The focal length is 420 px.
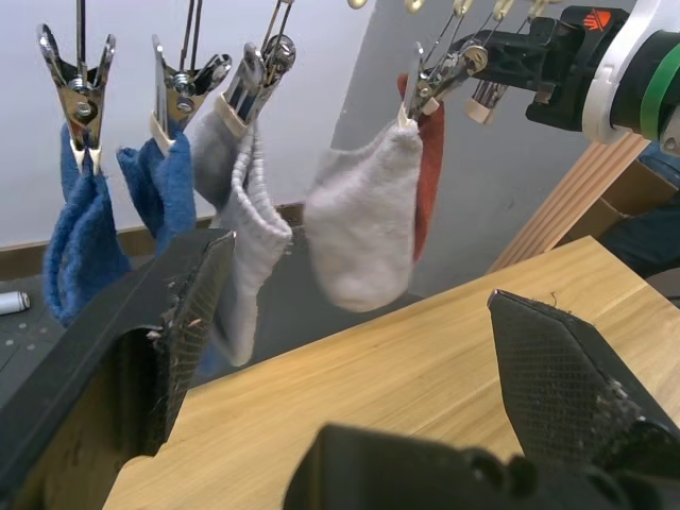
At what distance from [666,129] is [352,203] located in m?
0.184

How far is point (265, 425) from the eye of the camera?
1.039 feet

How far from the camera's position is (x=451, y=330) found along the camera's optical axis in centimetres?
39.9

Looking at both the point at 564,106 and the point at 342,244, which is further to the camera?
the point at 342,244

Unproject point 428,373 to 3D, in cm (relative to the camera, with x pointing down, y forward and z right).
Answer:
(10.2, 36.3, 7.7)

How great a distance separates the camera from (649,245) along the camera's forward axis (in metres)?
0.874

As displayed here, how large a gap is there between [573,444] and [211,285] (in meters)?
0.072

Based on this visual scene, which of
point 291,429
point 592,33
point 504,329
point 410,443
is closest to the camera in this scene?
point 410,443

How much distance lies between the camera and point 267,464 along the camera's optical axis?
0.972ft

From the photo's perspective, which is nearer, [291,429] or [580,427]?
[580,427]

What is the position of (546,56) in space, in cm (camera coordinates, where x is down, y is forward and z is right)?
(-10.2, 21.1, 10.6)

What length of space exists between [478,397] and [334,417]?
0.122 m

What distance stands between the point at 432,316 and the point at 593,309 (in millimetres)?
178

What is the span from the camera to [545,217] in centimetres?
59.9

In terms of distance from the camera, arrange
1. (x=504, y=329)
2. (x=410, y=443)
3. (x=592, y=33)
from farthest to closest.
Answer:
(x=592, y=33)
(x=504, y=329)
(x=410, y=443)

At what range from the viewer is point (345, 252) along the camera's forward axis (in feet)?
1.105

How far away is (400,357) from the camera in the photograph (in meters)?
0.374

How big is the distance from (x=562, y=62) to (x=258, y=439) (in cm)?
30.9

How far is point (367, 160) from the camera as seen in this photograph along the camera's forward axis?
0.928ft

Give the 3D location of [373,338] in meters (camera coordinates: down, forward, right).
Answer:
(0.077, 0.388, 0.031)

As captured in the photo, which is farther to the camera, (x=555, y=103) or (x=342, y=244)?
(x=342, y=244)

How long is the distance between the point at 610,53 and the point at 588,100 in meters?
0.022

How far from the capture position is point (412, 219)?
0.311m
